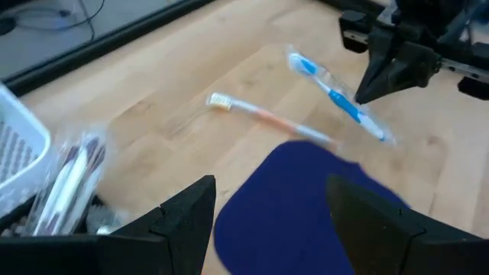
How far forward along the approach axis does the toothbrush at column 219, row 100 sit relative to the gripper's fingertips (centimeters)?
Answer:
25.2
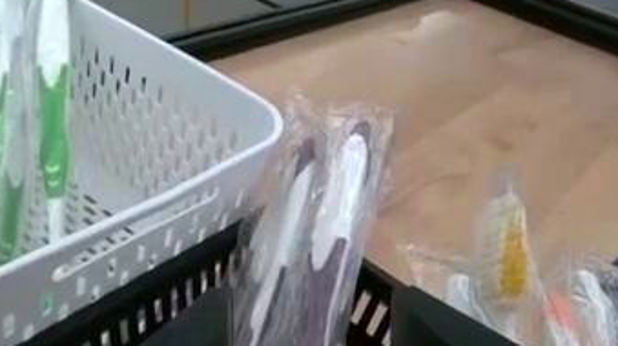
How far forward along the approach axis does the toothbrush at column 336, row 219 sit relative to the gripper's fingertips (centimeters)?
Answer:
7.6
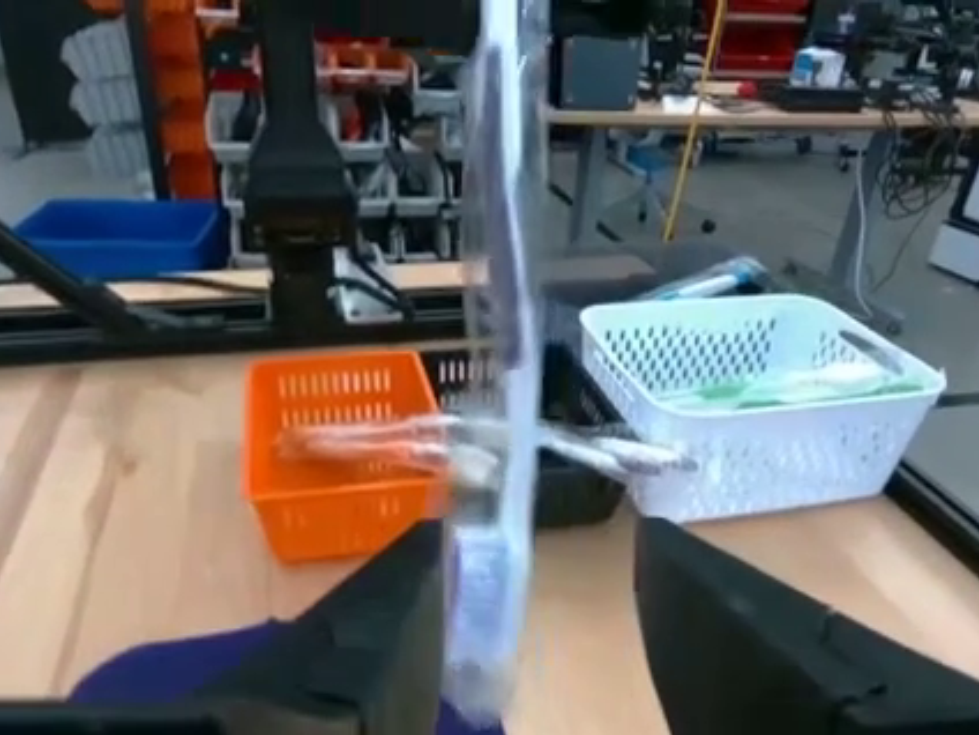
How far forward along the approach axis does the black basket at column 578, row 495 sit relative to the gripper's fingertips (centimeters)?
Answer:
28.6
